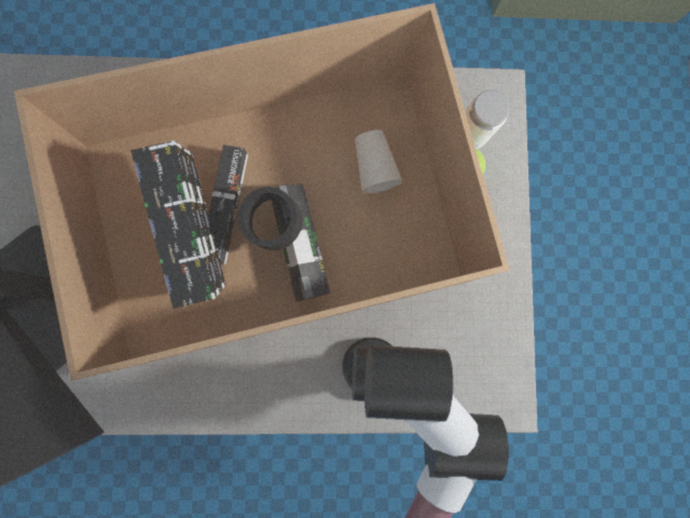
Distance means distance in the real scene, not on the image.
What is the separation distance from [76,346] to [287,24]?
1531 millimetres

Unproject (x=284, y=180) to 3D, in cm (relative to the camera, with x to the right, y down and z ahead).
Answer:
(-10.8, -13.9, 98.2)

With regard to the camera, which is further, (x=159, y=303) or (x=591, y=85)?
(x=591, y=85)

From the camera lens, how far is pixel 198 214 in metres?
0.806

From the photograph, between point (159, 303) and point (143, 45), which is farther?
point (143, 45)

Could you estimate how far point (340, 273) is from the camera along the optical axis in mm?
968

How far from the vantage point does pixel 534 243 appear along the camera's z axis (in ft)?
6.208

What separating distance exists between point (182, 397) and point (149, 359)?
0.233 metres

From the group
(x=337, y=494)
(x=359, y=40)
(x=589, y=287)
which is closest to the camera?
(x=359, y=40)

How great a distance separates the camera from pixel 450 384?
0.552 m

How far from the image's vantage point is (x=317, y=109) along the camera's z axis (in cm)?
100.1

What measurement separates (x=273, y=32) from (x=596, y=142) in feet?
3.926

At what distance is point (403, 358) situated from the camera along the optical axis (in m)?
0.563

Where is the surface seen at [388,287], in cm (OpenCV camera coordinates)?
(7.6, 5.0, 97.0)

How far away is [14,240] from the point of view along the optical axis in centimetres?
93.7

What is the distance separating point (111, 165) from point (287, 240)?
35.7 cm

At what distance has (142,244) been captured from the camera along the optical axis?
955 millimetres
